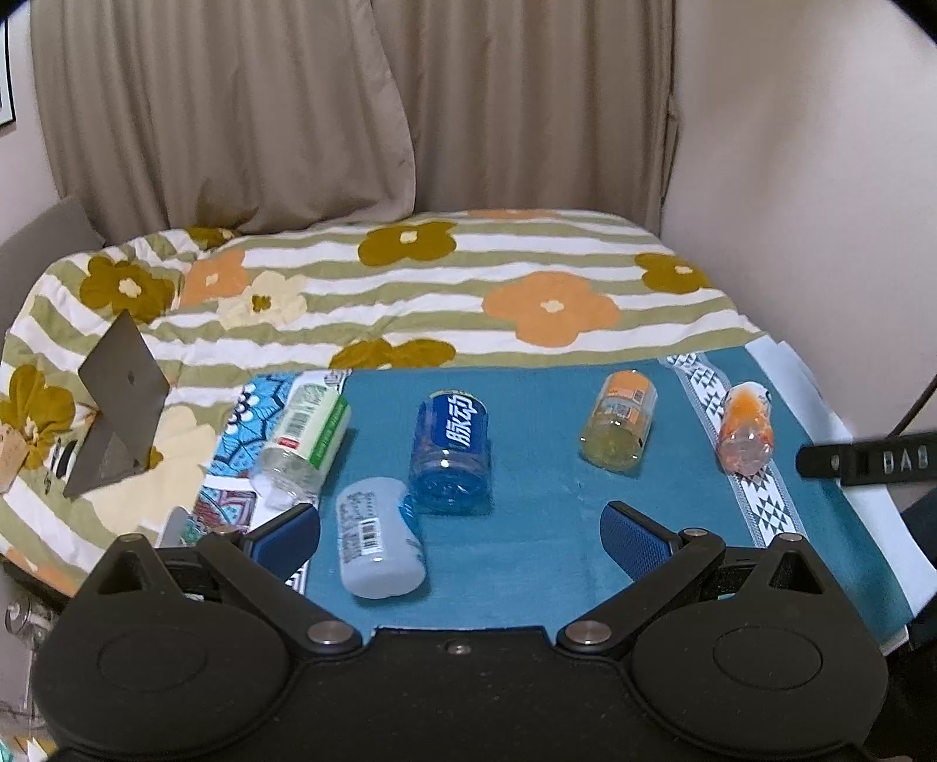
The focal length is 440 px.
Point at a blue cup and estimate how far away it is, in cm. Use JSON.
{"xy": [451, 455], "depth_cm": 32.4}
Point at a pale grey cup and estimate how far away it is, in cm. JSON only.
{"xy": [378, 537], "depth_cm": 27.7}
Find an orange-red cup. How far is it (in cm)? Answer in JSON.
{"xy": [747, 434], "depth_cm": 33.5}
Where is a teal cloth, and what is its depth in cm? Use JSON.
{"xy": [539, 528], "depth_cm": 34.1}
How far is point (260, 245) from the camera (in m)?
1.120
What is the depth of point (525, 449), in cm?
40.0
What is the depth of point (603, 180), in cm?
130.5
